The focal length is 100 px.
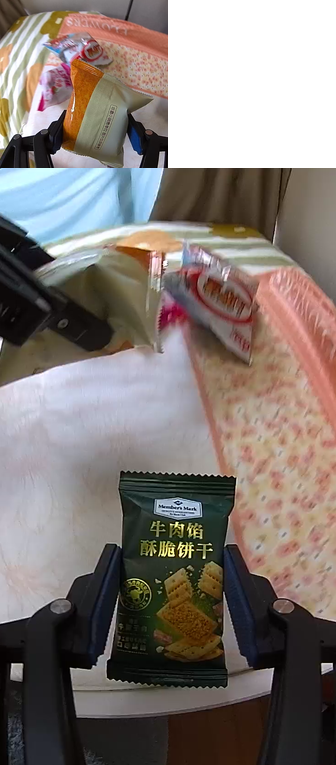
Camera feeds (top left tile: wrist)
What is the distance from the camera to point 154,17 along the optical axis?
19.27 inches

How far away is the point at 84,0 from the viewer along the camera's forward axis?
0.55 metres

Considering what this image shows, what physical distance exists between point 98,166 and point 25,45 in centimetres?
80.4

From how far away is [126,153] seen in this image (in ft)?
0.61

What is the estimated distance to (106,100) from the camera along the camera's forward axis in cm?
8.7

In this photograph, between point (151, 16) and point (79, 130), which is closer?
point (79, 130)

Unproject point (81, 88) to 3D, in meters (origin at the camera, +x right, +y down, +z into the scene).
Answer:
(-0.002, 0.004, 0.093)

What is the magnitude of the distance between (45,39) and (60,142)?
0.65 m

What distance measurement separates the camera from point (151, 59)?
0.23 m

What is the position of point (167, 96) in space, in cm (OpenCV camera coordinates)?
(22.2, 3.3, 20.3)

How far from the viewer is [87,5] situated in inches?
23.18

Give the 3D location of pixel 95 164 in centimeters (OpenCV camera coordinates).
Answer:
(2.2, 19.9, 19.1)

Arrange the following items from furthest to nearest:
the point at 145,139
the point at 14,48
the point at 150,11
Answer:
the point at 14,48
the point at 150,11
the point at 145,139

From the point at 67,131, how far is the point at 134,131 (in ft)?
0.20

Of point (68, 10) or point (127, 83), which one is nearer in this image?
point (127, 83)

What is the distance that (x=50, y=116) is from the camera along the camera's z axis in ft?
0.81

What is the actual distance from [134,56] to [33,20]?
0.91 metres

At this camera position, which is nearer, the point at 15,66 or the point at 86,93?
the point at 86,93

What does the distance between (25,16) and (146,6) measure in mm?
1139

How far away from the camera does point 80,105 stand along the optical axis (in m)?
0.09

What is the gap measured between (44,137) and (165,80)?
29.7cm

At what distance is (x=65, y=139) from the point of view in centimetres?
8.7

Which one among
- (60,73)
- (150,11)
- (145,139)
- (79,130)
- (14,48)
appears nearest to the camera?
(145,139)
